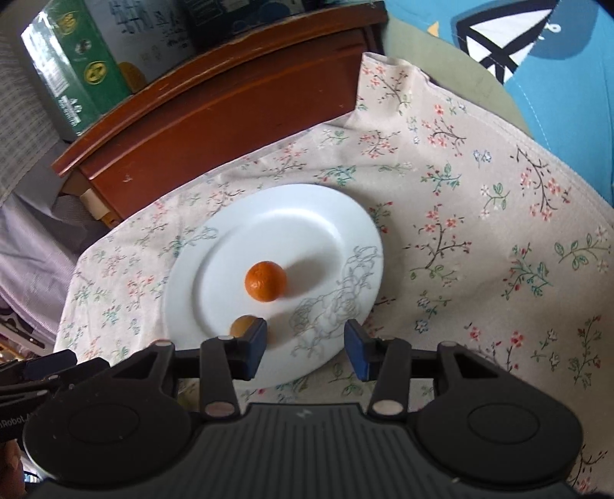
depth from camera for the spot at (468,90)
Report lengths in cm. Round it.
~18 cm
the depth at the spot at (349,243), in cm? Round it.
~23 cm
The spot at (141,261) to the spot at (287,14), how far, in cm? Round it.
~47 cm
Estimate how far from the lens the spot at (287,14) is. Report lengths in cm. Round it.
~36 cm
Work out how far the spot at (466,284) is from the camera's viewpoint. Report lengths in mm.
~184 mm
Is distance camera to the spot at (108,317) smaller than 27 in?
Yes
